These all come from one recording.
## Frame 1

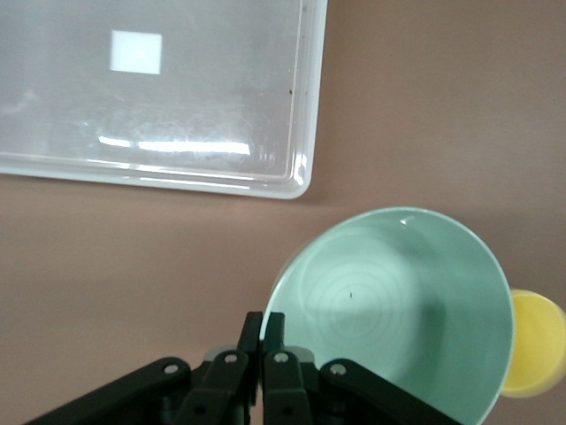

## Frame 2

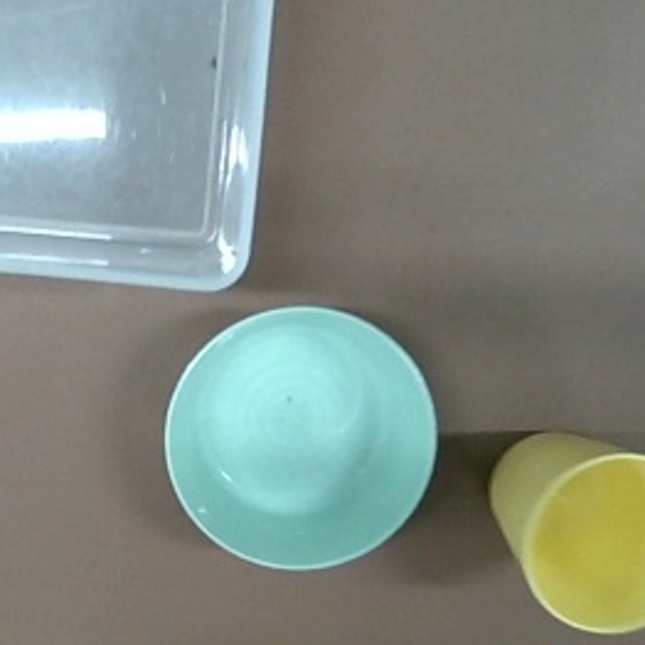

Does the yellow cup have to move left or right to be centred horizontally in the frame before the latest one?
Left
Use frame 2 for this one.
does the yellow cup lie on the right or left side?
Right
